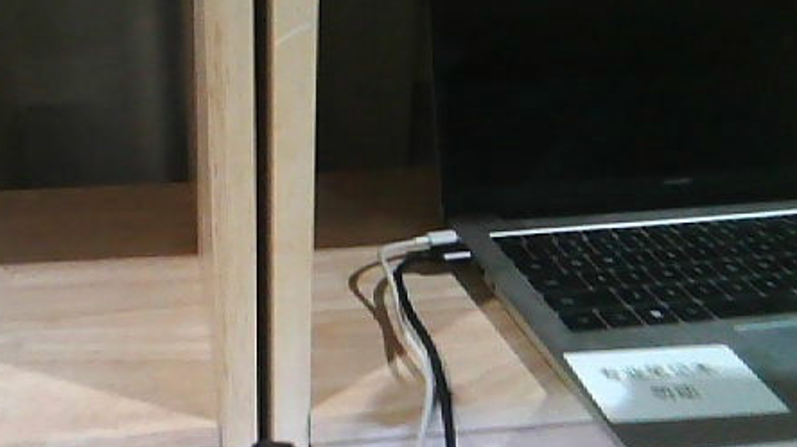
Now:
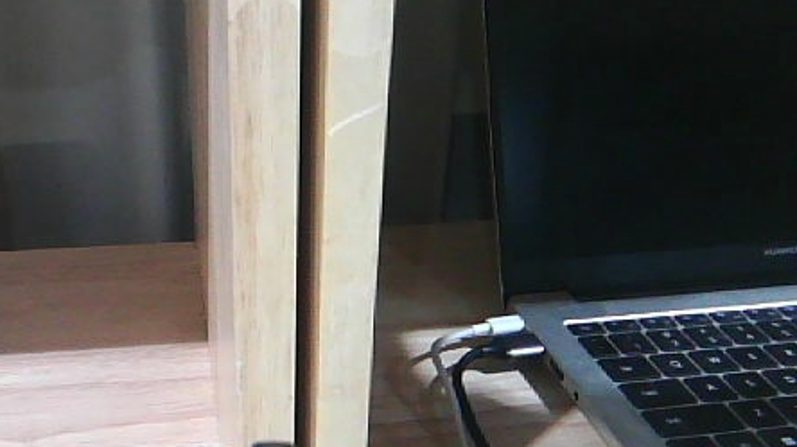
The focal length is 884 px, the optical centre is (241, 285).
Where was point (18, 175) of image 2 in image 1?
[35, 129]
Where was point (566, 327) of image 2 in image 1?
[491, 238]
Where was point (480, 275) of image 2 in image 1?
[429, 203]
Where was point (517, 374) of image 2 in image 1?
[450, 275]
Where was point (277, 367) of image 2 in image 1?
[242, 225]
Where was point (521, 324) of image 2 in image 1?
[455, 236]
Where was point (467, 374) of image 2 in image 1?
[409, 275]
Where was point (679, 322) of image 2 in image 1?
[585, 234]
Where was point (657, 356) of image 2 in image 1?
[563, 258]
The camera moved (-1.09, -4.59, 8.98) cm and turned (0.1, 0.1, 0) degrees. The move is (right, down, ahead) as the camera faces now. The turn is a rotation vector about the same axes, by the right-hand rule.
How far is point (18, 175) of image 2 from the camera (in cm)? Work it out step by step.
Match in image 1: (35, 129)
Lens distortion: small
With the camera's turn undone = (35, 129) rotated by (-0.1, -0.1, 0) degrees = (33, 131)
Shift in y = 131 - 175 = -44 px
Pixels from centre = 131 - 285 = -154 px
Depth = (focal length * move down - pixels from centre * move ahead) / shift = (884 * (-4.59) - (-154) * 8.98) / (-44) = (-4057.56 - (-1382.92)) / (-44) = -2674.64 / (-44) = 60.8 cm
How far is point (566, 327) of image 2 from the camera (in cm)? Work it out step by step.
Match in image 1: (491, 238)
Lens distortion: small
With the camera's turn undone = (491, 238) rotated by (-0.1, -0.1, 0) degrees = (489, 240)
Shift in y = 240 - 327 = -87 px
Pixels from centre = 240 - 285 = -45 px
Depth = (focal length * move down - pixels from centre * move ahead) / shift = (884 * (-4.59) - (-45) * 8.98) / (-87) = (-4057.56 - (-404.1)) / (-87) = -3653.46 / (-87) = 42.0 cm
